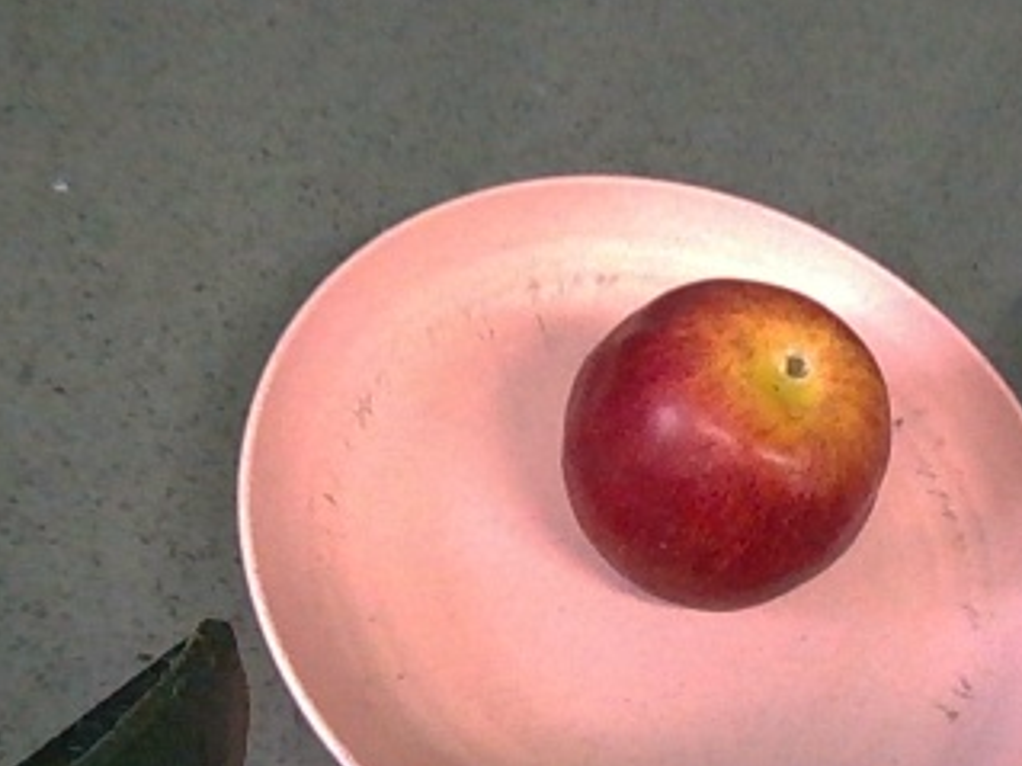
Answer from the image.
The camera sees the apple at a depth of 29 cm.
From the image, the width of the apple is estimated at 8 cm.
